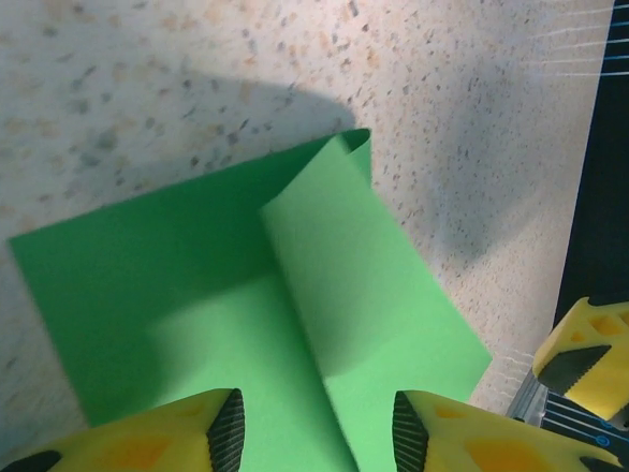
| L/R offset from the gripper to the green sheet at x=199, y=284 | left 2.8 cm |
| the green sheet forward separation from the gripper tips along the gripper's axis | 1.6 cm |
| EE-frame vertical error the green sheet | up 2.3 cm |
